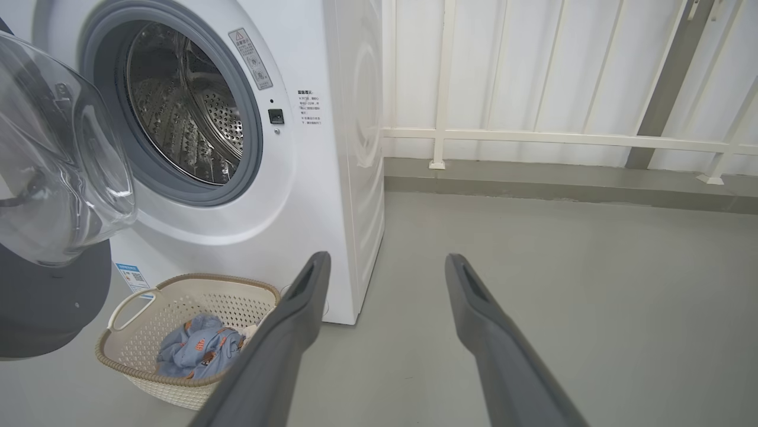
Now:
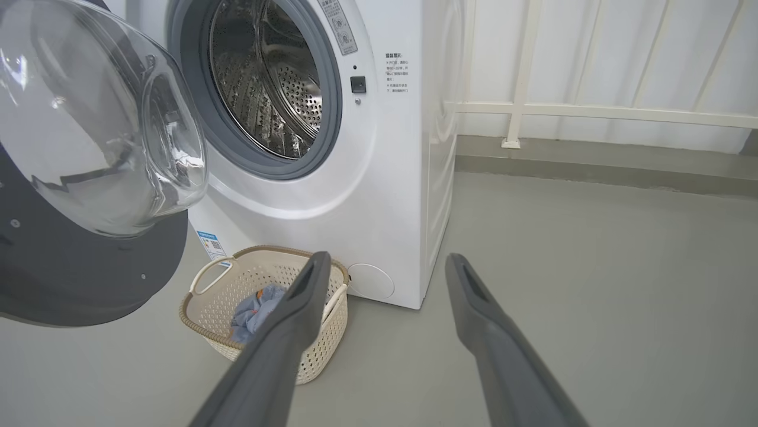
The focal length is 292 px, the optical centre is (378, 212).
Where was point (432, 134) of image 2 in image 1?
[351, 160]
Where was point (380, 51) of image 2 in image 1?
[292, 88]
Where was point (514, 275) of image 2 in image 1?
[440, 284]
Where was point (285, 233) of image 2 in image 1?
[213, 260]
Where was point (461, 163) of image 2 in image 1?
[390, 184]
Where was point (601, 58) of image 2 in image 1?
[507, 90]
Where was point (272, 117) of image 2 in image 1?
[199, 143]
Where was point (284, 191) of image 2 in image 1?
[211, 217]
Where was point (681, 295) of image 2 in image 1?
[578, 290]
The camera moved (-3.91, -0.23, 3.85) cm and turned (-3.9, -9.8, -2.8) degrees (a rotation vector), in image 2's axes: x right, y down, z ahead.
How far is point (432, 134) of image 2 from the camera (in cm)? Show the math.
Match in image 1: (351, 160)
Lens distortion: small
Without the rotation = (351, 160) rotated by (3.9, 9.8, 2.8) degrees = (404, 139)
Disparity in x = 404 − 432 = -28 px
Pixels from centre = 404 − 378 = 26 px
Depth = (focal length × move right − pixels from centre × move ahead) / disparity = (292 × (-3.91) − 26 × 3.85) / (-28) = (-1141.72 − 100.1) / (-28) = -1241.82 / (-28) = 44.4 cm
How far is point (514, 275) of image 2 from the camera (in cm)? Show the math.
Match in image 1: (440, 284)
Lens distortion: small
Without the rotation = (440, 284) rotated by (3.9, 9.8, 2.8) degrees = (490, 271)
Disparity in x = 490 − 514 = -24 px
Pixels from centre = 490 − 378 = 112 px
Depth = (focal length × move right − pixels from centre × move ahead) / disparity = (292 × (-3.91) − 112 × 3.85) / (-24) = (-1141.72 − 431.2) / (-24) = -1572.92 / (-24) = 65.5 cm
